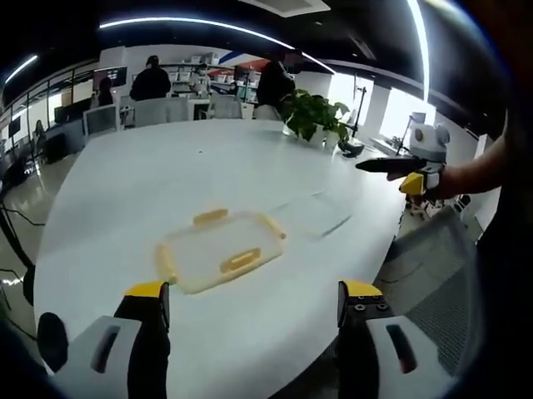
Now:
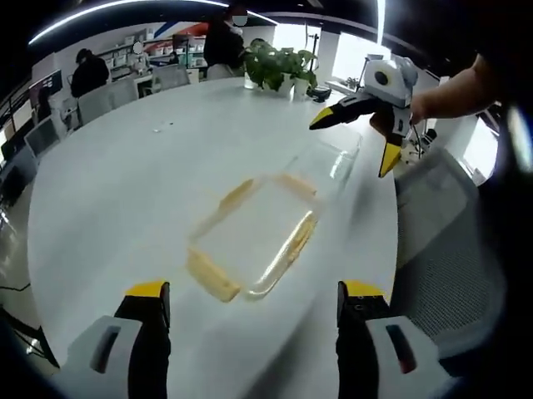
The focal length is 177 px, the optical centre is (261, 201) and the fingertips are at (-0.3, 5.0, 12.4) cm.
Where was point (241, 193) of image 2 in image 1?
[215, 219]
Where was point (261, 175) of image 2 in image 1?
[245, 210]
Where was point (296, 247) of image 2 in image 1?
[231, 269]
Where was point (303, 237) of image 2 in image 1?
[242, 265]
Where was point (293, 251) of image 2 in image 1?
[228, 272]
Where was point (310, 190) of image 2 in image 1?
[278, 234]
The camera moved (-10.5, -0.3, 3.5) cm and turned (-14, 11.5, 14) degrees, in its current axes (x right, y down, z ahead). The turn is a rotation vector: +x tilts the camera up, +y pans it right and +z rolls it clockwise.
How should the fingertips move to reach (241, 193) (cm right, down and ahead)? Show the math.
In image 1: (215, 219)
Lens distortion: small
Without the rotation = (215, 219) rotated by (14, -11.5, -14) degrees = (176, 192)
Parallax in x = 176 − 241 = -65 px
Pixels from centre = 176 − 261 = -85 px
Depth = (focal length × move right − pixels from centre × move ahead) ÷ parallax = (177 × (-10.5) − (-85) × 3.5) ÷ (-65) = (-1858.5 − (-297.5)) ÷ (-65) = -1561 ÷ (-65) = 24.0 cm
Right of the camera = (x − centre x) × depth ÷ focal length = (241 − 261) × 24.0 ÷ 177 = -2.7 cm
Down from the camera = (y − centre y) × depth ÷ focal length = (193 − 201) × 24.0 ÷ 177 = -1.1 cm
Offset = (right, down, depth) − fingertips = (-2.7, -1.1, 24.0) − (-0.3, 5.0, 12.4) = (-2.4, -6.1, 11.6) cm
If I closed now, would that point be between the fingertips? no
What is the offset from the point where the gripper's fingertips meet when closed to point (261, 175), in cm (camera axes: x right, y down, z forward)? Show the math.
In image 1: (245, 210)
Lens distortion: small
Without the rotation = (245, 210) rotated by (14, -11.5, -14) degrees = (205, 174)
Parallax in x = 205 − 261 = -56 px
Pixels from centre = 205 − 261 = -56 px
Depth = (focal length × move right − pixels from centre × move ahead) ÷ parallax = (177 × (-10.5) − (-56) × 3.5) ÷ (-56) = (-1858.5 − (-196)) ÷ (-56) = -1662.5 ÷ (-56) = 29.7 cm
Right of the camera ≈ -0.2 cm
Down from the camera ≈ -4.4 cm
Offset = (right, down, depth) − fingertips = (-0.2, -4.4, 29.7) − (-0.3, 5.0, 12.4) = (0.1, -9.4, 17.3) cm
If I closed now, would that point be between the fingertips? no
